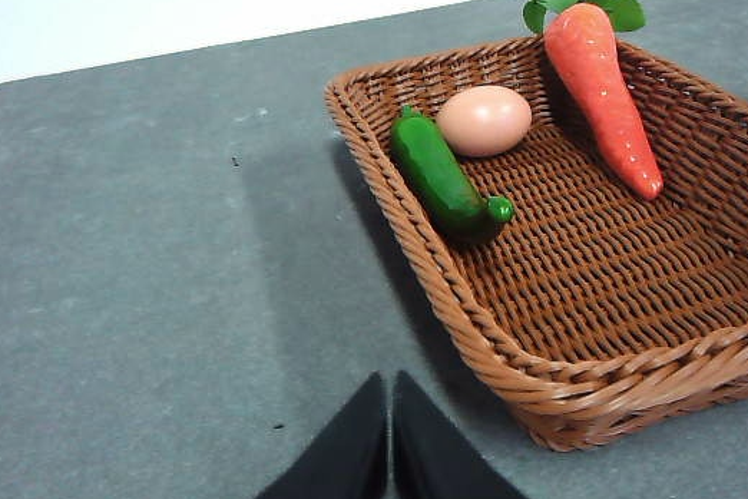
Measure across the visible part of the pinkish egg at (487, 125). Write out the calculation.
True size: about 4.4 cm
Endpoints: (469, 88), (501, 152)
Apparent size = sqrt((501 - 469)^2 + (152 - 88)^2) = 72 px
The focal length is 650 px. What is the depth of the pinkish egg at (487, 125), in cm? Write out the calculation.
Distance from the camera = focal length * true size / apparent size = 650 * 4.4 / 72 = 39.7 cm
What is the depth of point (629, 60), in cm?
40.1
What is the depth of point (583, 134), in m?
0.425
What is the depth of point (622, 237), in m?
0.334
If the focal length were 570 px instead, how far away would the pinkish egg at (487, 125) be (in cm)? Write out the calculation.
Distance from the camera = focal length * true size / apparent size = 570 * 4.4 / 72 = 34.8 cm
